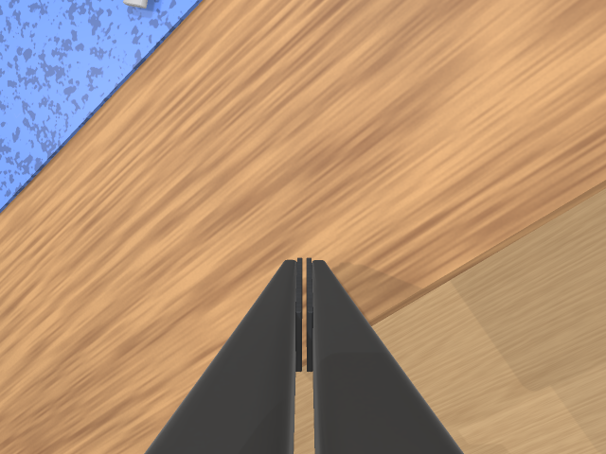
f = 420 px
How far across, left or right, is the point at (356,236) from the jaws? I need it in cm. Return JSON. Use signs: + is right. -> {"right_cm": 1.4}
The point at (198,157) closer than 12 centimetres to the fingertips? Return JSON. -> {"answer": true}
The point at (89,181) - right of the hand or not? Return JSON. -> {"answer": false}
